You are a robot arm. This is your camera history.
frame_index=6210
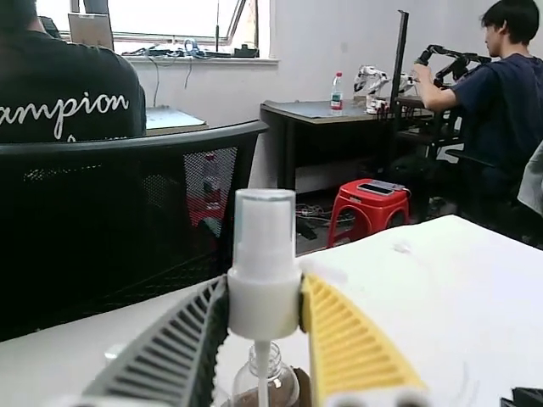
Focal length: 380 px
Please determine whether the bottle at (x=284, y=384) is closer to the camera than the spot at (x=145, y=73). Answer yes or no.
yes
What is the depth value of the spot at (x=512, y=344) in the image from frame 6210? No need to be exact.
approximately 39 cm
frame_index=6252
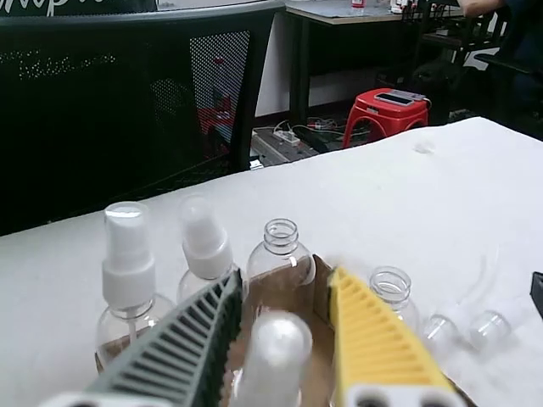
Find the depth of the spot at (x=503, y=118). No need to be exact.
approximately 166 cm
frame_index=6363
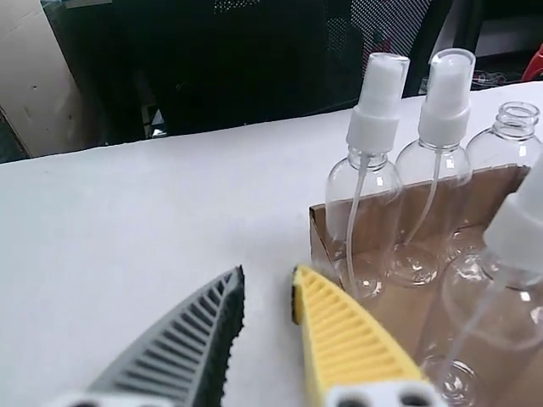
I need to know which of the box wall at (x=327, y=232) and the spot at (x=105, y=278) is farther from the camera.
the spot at (x=105, y=278)
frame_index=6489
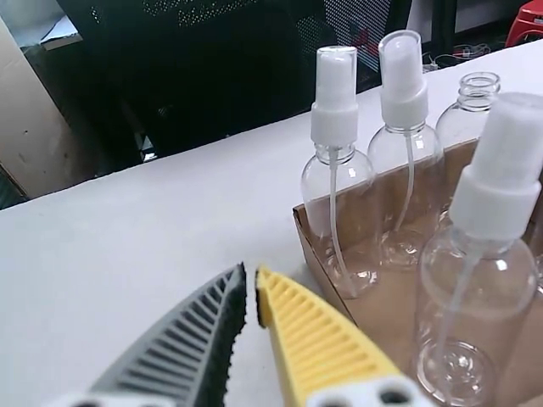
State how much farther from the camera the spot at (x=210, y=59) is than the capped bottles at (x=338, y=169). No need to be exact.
approximately 36 cm
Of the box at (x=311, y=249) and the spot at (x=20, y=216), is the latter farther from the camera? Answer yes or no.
yes
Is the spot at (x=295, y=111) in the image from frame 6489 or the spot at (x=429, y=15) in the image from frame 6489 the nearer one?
the spot at (x=295, y=111) in the image from frame 6489
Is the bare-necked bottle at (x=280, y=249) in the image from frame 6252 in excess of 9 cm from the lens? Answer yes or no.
yes
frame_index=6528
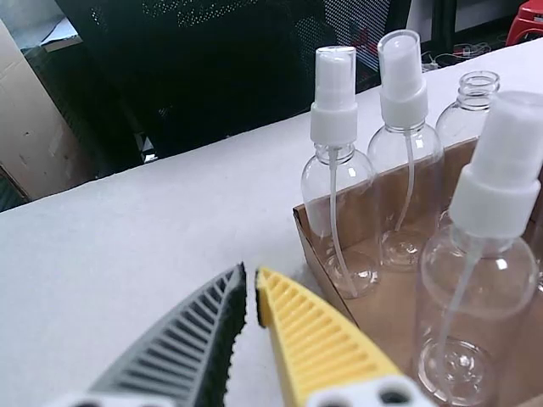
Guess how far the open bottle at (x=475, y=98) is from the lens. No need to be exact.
approximately 20 cm
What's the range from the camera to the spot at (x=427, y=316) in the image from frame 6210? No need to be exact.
approximately 43 cm
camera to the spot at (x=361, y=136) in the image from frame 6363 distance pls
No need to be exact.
approximately 19 cm
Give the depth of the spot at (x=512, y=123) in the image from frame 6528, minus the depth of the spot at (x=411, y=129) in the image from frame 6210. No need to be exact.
-204 cm
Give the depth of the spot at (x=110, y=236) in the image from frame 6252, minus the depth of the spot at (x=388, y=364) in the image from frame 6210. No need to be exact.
7 cm
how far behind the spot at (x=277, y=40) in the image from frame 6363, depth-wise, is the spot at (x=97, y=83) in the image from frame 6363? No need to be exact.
approximately 99 cm
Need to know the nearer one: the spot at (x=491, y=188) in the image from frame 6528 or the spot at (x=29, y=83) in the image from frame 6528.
the spot at (x=491, y=188) in the image from frame 6528
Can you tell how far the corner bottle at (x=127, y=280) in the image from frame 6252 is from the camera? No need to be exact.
approximately 17 cm
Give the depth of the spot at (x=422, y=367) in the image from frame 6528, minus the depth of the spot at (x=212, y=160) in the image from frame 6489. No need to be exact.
-23 cm
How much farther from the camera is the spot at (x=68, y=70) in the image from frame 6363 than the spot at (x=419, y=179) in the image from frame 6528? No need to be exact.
108 cm
